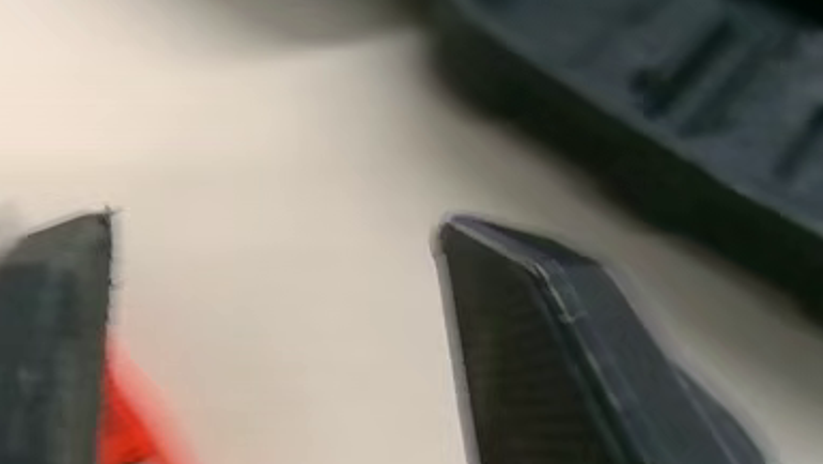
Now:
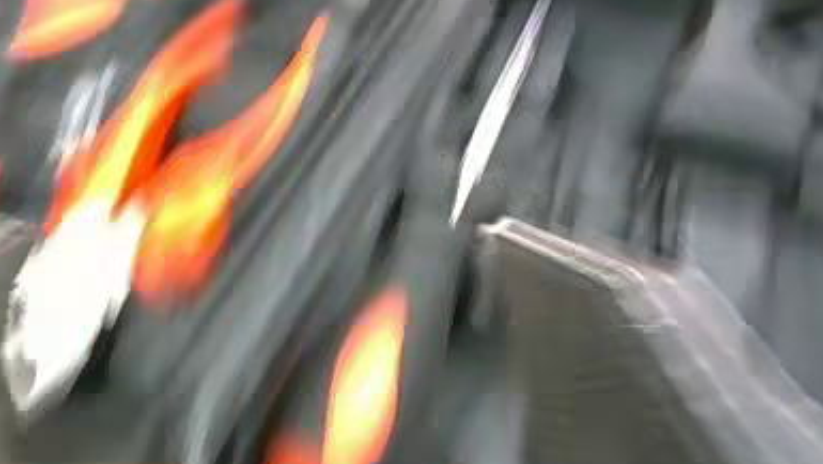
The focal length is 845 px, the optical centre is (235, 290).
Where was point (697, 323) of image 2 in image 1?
on the gripper
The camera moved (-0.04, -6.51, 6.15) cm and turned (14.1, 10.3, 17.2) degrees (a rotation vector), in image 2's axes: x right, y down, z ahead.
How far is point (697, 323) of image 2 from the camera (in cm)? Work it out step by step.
Same point in image 1: it moves with the camera, so can't triangulate
Depth by eye ≈ 7.0 cm
